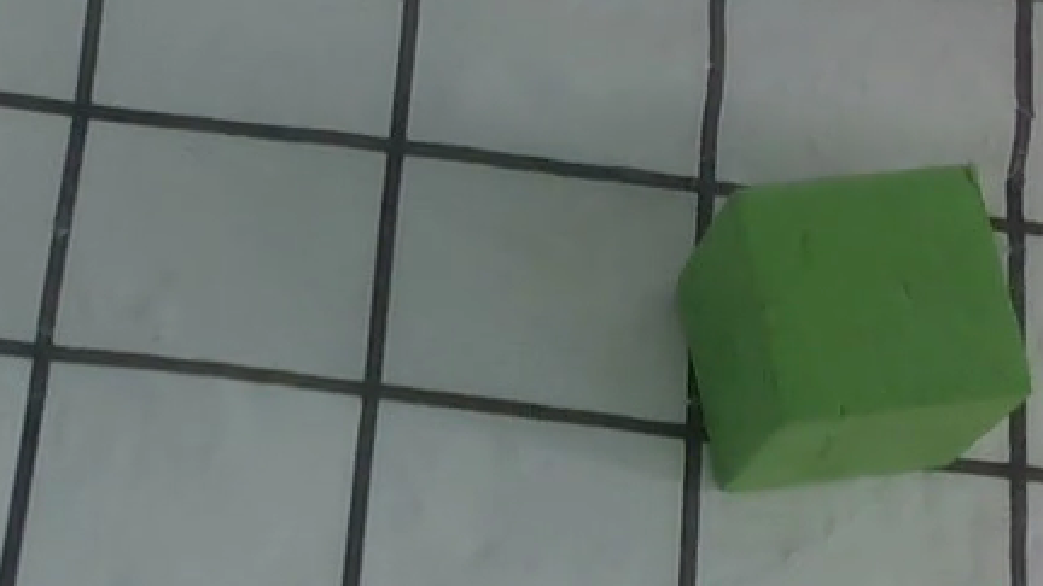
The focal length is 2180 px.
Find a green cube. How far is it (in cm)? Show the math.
Location: (848, 314)
Opposite edges: (689, 346), (1013, 308)
Apparent size = √((1013 - 689)² + (346 - 308)²) = 326 px
Physical size ≈ 4.5 cm
Distance from the camera = focal length · physical size / apparent size = 2180 · 4.5 / 326 = 30.1 cm
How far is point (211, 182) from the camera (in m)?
0.327
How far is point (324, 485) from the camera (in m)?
0.311
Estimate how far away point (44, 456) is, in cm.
30.9
